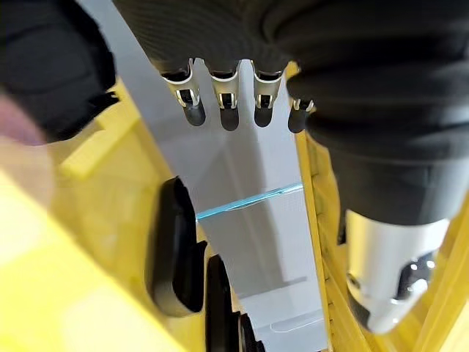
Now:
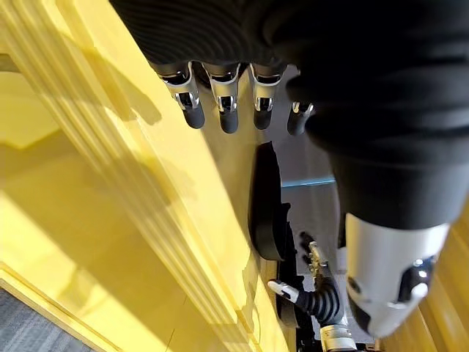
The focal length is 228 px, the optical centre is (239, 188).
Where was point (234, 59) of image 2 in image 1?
on the gripper
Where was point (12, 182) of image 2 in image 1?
out of view
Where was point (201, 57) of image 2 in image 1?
on the gripper
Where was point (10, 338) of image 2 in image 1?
out of view
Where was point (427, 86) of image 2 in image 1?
on the gripper
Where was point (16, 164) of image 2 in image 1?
out of view
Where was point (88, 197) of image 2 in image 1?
out of view
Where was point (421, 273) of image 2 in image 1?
on the gripper
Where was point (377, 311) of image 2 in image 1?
on the gripper
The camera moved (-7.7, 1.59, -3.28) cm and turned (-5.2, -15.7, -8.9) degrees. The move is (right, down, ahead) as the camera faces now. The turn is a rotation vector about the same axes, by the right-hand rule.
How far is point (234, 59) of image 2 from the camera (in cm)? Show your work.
Same point in image 1: it moves with the camera, so can't triangulate
Estimated depth ≈ 7.9 cm
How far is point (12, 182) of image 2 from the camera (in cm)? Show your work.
Same point in image 1: out of view, so can't triangulate
Estimated depth ≈ 35.8 cm
